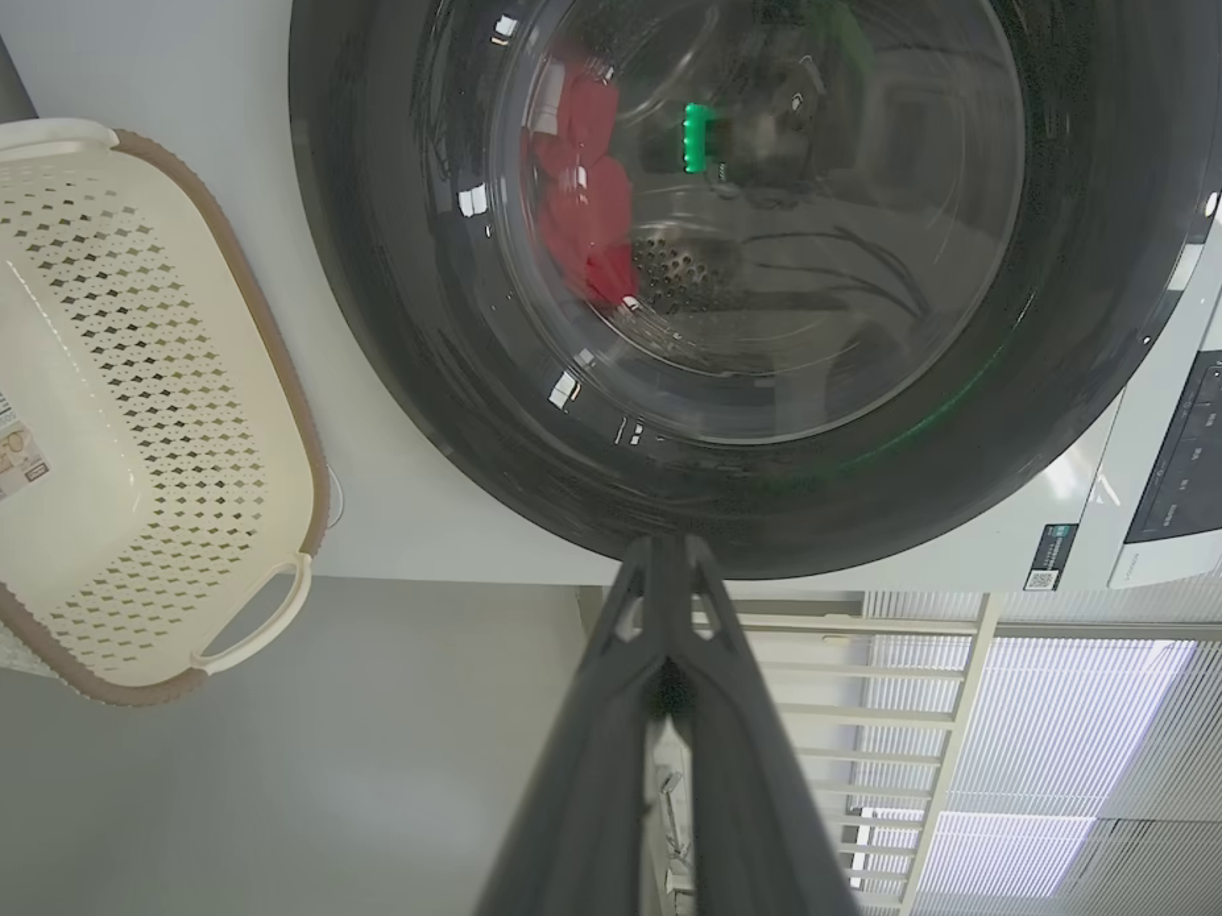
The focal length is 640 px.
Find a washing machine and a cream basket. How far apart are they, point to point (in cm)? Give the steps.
Washing machine: pixel (839, 281), depth ≈ 39.9 cm
Cream basket: pixel (77, 468), depth ≈ 44.6 cm
Difference across the image ≈ 54.7 cm
Depth difference = 44.6 - 39.9 = 4.7 cm
Distance = sqrt(difference across the image^2 + depth difference^2) = sqrt(54.7^2 + 4.7^2) = 54.9 cm
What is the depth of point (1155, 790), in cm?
193.4
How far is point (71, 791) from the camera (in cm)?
44.1
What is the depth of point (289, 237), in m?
0.417
